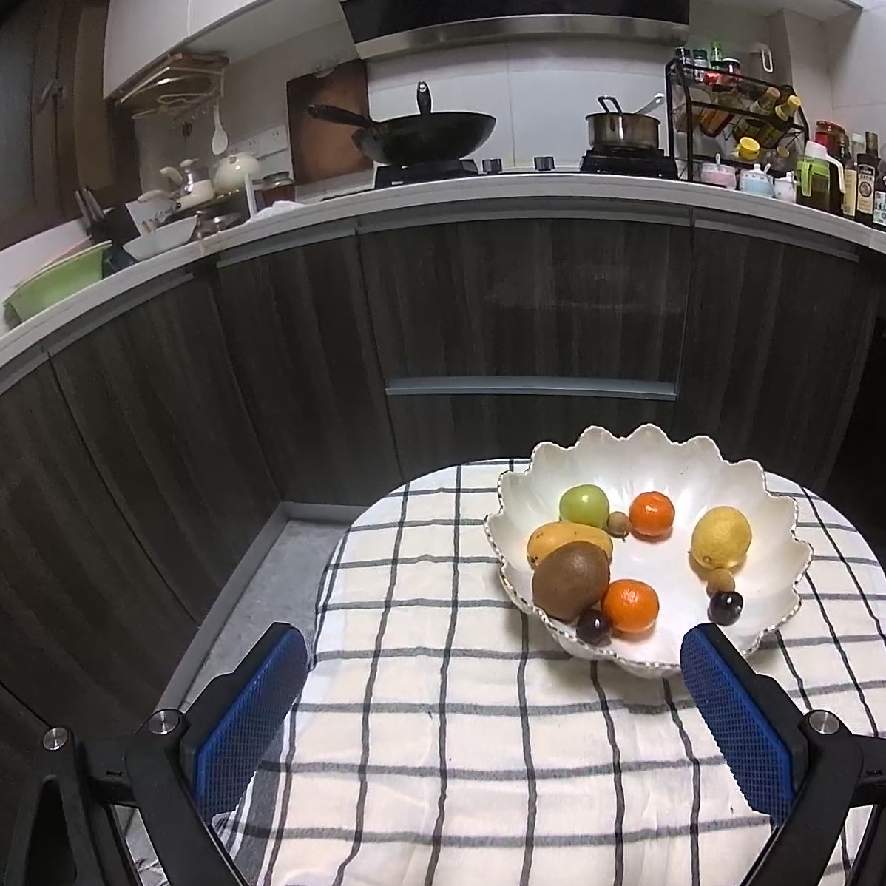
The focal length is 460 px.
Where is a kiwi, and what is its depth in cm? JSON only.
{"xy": [570, 580], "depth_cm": 32.9}
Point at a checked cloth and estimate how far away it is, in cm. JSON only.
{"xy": [459, 784], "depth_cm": 26.5}
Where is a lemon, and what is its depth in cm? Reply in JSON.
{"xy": [722, 537], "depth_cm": 35.8}
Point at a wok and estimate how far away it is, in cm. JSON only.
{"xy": [430, 136], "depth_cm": 71.5}
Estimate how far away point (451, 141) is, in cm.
74.7
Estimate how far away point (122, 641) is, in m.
0.600
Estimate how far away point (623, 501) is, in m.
0.467
